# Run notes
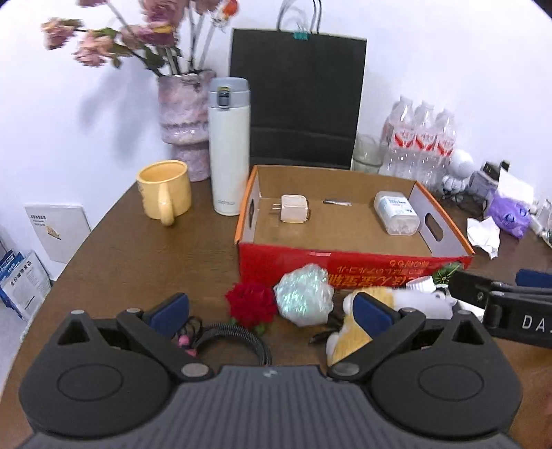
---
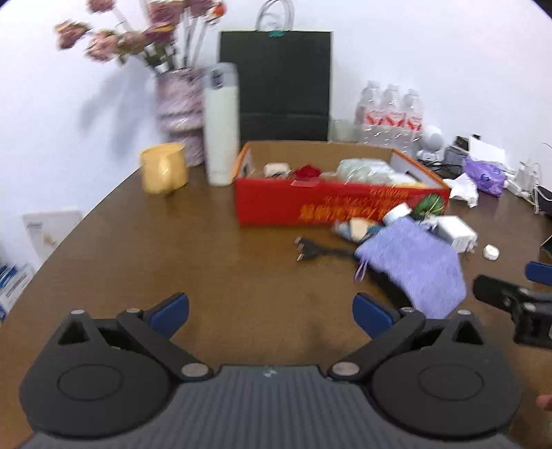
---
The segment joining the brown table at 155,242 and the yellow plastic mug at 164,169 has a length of 15.2 cm.
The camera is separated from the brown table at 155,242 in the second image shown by 33.2 cm.
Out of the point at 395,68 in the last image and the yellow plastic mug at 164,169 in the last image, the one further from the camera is the point at 395,68 in the last image.
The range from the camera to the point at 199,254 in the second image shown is 31.1 cm.
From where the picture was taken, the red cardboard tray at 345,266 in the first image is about 29.3 cm away.
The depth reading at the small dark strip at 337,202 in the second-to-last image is 49.9 cm.
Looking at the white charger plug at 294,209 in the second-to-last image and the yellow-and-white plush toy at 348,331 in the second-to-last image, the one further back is the white charger plug.
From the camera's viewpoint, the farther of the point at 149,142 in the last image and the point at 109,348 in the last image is the point at 149,142 in the last image.
